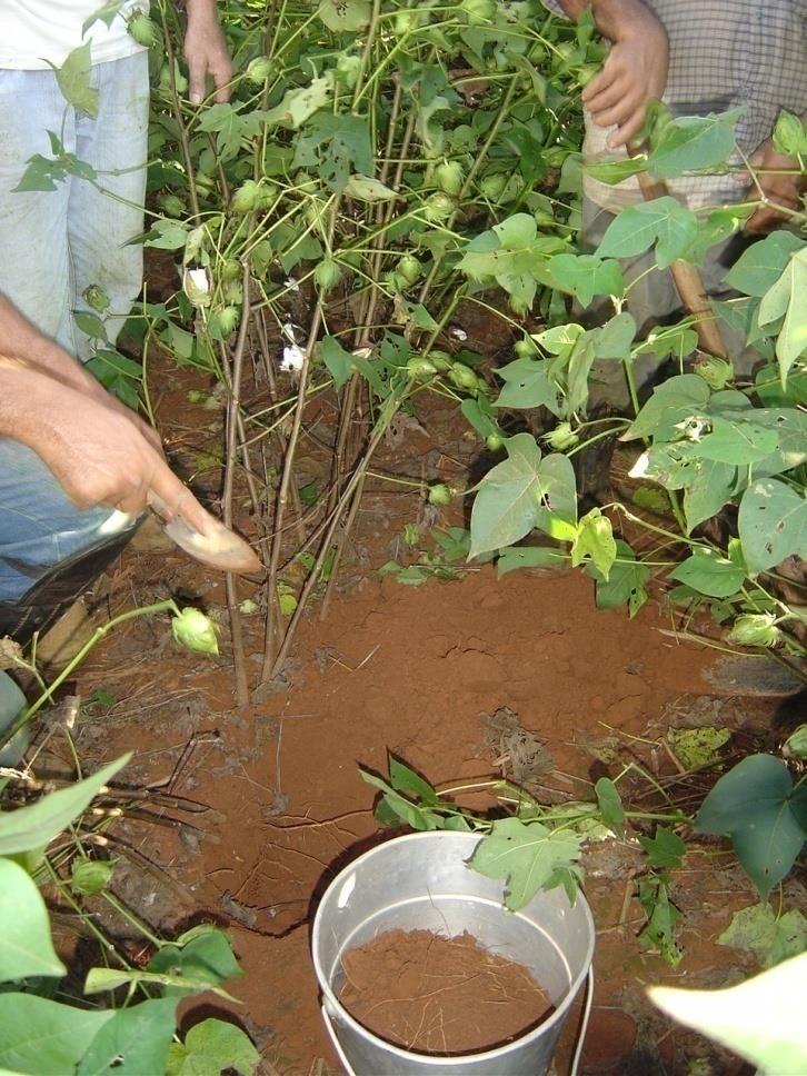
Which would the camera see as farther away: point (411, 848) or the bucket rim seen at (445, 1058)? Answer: Point (411, 848)
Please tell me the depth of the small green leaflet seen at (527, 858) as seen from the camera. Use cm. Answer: ~144.7 centimeters
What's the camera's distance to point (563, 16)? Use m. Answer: ~1.672 meters
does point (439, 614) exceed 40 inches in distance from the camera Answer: Yep
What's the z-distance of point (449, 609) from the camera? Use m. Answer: ~1.934 meters
